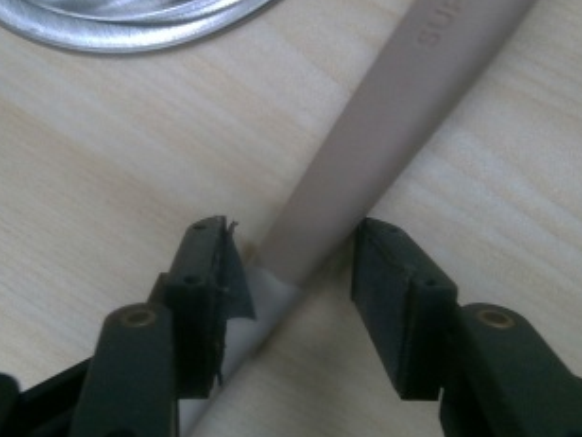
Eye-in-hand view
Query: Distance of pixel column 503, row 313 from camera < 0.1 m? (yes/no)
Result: Yes.
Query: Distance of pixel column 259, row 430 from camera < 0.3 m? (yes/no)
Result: Yes.
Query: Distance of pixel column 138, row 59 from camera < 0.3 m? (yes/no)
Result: Yes.
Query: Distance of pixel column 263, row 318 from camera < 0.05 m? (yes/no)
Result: No.
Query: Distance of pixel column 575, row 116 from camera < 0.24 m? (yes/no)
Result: Yes.
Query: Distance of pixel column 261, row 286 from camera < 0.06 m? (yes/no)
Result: No.
